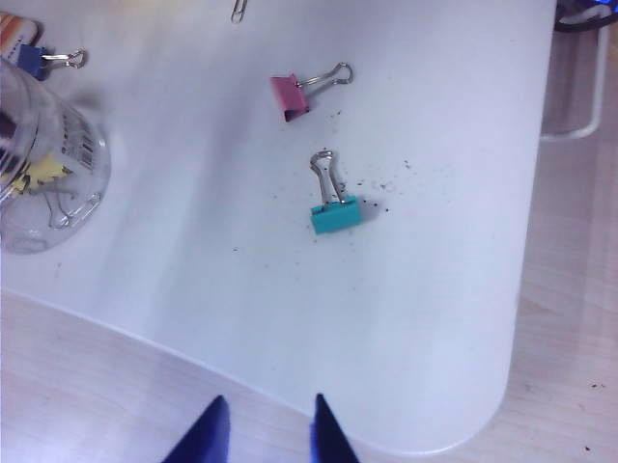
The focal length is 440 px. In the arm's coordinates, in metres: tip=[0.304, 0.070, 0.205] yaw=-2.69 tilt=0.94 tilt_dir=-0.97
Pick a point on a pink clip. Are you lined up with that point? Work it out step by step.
Pink clip: pixel (288, 89)
Going straight down, the gripper lands at: (348, 402)
Offset right in the picture ~ -0.033 m
Offset up in the picture ~ 0.174 m
Picture right, in the arm's axes = (cos(yaw), sin(yaw)) = (cos(-2.69), sin(-2.69)) = (-0.900, -0.436)
Picture up, in the arm's axes = (-sin(yaw), cos(yaw)) = (0.436, -0.900)
Move = offset right * picture right + offset up * picture up = -0.033 * (-0.900, -0.436) + 0.174 * (0.436, -0.900) = (0.106, -0.142) m
New position = tip + move = (0.304, 0.070) + (0.106, -0.142) = (0.410, -0.072) m
Length of the move = sqrt(0.106**2 + (-0.142)**2) = 0.177 m
Lined up (within 0.02 m)? 0.177 >= 0.02, so no
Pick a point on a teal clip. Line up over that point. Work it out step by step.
Teal clip: pixel (333, 216)
Going straight down, the gripper lands at: (348, 402)
Offset right in the picture ~ -0.005 m
Offset up in the picture ~ 0.090 m
Picture right, in the arm's axes = (cos(yaw), sin(yaw)) = (cos(-2.69), sin(-2.69)) = (-0.900, -0.436)
Picture up, in the arm's axes = (-sin(yaw), cos(yaw)) = (0.436, -0.900)
Move = offset right * picture right + offset up * picture up = -0.005 * (-0.900, -0.436) + 0.090 * (0.436, -0.900) = (0.044, -0.079) m
New position = tip + move = (0.304, 0.070) + (0.044, -0.079) = (0.348, -0.009) m
Length of the move = sqrt(0.044**2 + (-0.079)**2) = 0.090 m
Lined up before the move (within 0.02 m)? 0.090 >= 0.02, so no
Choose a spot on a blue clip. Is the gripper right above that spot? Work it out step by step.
Blue clip: pixel (35, 58)
Going straight down, the gripper lands at: (348, 402)
Offset right in the picture ~ -0.218 m
Offset up in the picture ~ 0.222 m
Picture right, in the arm's axes = (cos(yaw), sin(yaw)) = (cos(-2.69), sin(-2.69)) = (-0.900, -0.436)
Picture up, in the arm's axes = (-sin(yaw), cos(yaw)) = (0.436, -0.900)
Move = offset right * picture right + offset up * picture up = -0.218 * (-0.900, -0.436) + 0.222 * (0.436, -0.900) = (0.293, -0.105) m
New position = tip + move = (0.304, 0.070) + (0.293, -0.105) = (0.597, -0.035) m
Length of the move = sqrt(0.293**2 + (-0.105)**2) = 0.311 m
Lined up (within 0.02 m)? 0.311 >= 0.02, so no
